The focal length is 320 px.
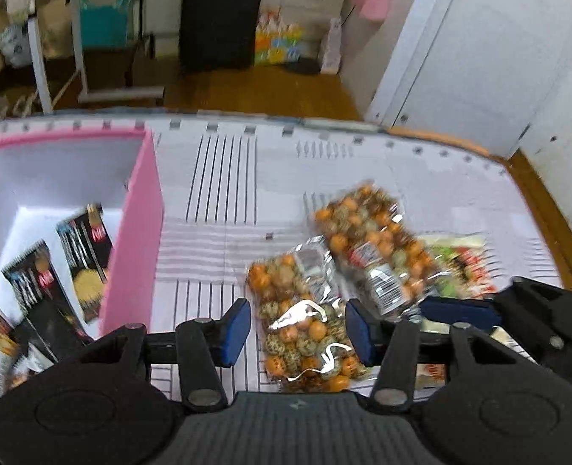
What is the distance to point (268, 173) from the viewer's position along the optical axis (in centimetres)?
39.2

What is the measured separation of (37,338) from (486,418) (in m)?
0.294

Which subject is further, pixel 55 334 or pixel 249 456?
pixel 55 334

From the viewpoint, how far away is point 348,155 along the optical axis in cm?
44.3

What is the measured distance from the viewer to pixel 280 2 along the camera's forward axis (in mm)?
1338

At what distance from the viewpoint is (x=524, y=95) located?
1.152m

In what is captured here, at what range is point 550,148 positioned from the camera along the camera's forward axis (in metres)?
1.199

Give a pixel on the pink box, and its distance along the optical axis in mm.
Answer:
[134, 241], 212 mm

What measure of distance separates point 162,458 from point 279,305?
0.225 meters

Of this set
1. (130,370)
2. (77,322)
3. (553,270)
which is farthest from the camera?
(553,270)

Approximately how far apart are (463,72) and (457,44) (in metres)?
0.146

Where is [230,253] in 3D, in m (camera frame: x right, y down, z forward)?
(-0.056, 0.021, 0.315)

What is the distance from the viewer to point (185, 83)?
1.282 metres

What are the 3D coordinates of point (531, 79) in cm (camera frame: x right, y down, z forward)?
(119.7, -75.7, 106.6)

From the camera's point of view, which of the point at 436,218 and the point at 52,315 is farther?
the point at 436,218

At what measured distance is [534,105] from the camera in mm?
1193

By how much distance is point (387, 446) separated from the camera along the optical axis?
0.151ft

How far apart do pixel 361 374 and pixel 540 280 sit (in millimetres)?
349
